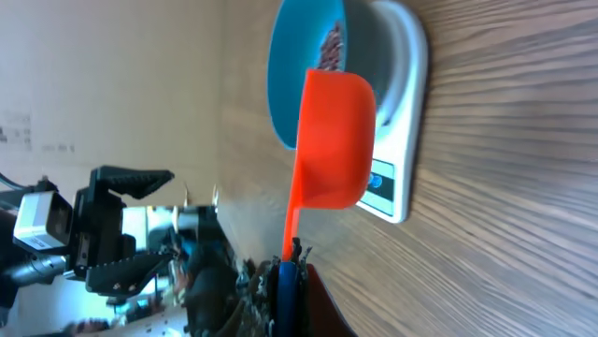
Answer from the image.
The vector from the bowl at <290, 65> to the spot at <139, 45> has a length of 74 centimeters.
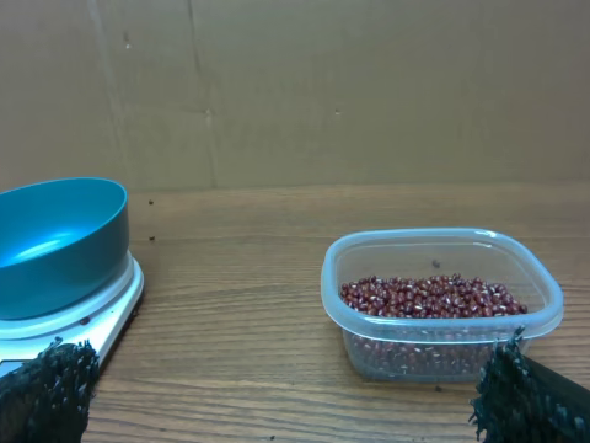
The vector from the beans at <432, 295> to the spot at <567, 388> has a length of 25 centimeters.
